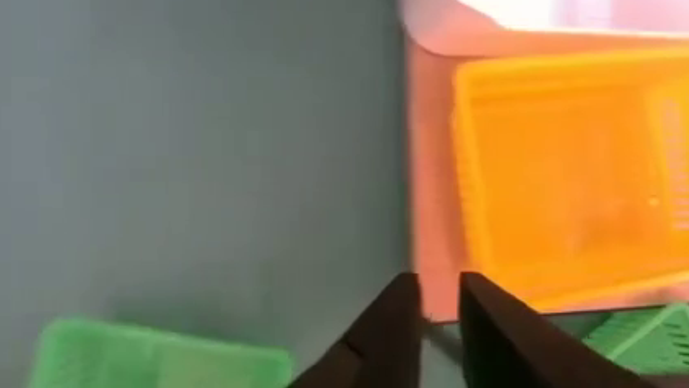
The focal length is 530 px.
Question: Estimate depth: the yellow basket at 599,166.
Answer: 307 mm

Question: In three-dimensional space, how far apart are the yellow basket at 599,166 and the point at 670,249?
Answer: 66 mm

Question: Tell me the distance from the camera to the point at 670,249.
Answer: 299 mm

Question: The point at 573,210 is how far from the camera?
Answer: 305 mm

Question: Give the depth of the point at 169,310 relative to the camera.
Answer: 307 mm

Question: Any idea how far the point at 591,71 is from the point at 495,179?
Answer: 78 mm

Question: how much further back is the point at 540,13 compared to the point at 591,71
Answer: 44 mm

